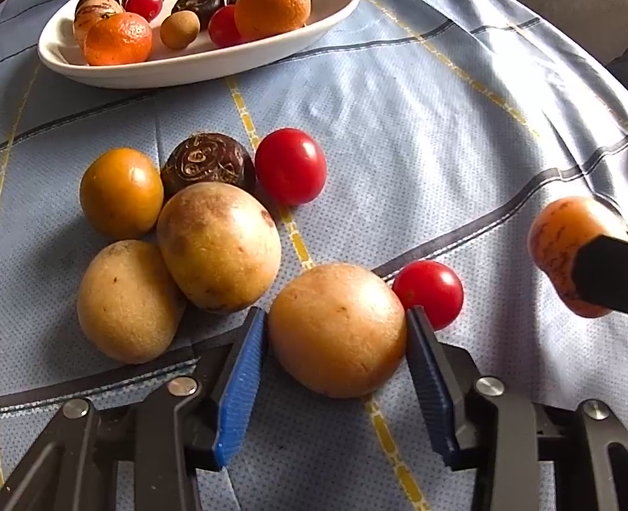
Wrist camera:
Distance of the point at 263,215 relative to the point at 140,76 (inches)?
approx. 4.6 in
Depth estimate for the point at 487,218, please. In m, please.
approx. 0.167 m
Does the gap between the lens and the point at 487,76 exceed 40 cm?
nope
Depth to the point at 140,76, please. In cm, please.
approx. 16.1 cm
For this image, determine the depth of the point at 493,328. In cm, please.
approx. 13.7 cm
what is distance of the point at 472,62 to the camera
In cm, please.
approx. 22.7 cm
